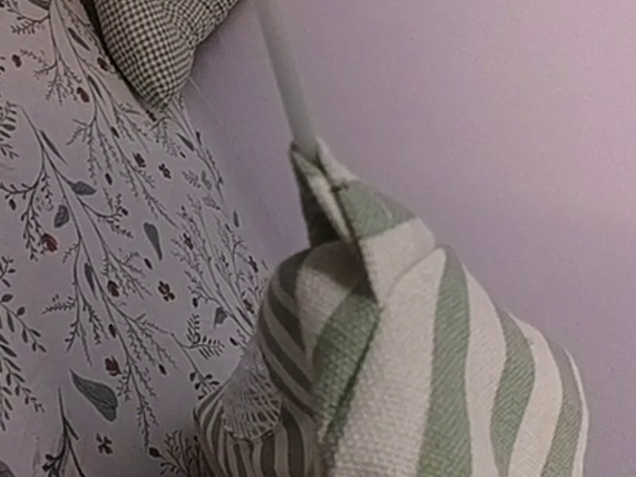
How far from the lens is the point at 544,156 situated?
1.847 ft

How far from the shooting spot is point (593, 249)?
55.3 centimetres

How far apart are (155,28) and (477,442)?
0.471 metres

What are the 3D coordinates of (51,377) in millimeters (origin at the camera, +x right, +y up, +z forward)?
(-127, -66, 224)

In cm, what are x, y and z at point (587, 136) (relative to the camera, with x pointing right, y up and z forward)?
(31.4, 11.9, 55.1)

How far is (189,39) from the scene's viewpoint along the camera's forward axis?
1.718 feet

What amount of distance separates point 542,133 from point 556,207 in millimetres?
87

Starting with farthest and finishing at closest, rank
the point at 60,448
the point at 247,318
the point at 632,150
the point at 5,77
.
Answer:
the point at 632,150
the point at 247,318
the point at 5,77
the point at 60,448

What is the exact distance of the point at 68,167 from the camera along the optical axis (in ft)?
1.055

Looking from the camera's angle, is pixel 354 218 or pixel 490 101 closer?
pixel 354 218

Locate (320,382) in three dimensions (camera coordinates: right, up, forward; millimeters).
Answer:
(0, -17, 60)

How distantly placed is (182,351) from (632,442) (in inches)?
21.84

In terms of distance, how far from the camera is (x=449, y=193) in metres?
0.586

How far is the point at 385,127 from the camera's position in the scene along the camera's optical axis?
59.9 centimetres

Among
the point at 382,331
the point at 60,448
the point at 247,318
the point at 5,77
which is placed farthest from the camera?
the point at 247,318

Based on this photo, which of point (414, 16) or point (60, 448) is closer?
point (60, 448)

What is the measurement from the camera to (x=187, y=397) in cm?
32.2

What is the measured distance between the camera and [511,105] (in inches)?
22.42

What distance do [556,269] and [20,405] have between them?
547 mm

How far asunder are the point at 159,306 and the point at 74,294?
0.273 feet

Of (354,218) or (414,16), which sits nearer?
(354,218)

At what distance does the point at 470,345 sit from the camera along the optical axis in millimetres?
67

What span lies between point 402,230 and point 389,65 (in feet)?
1.875
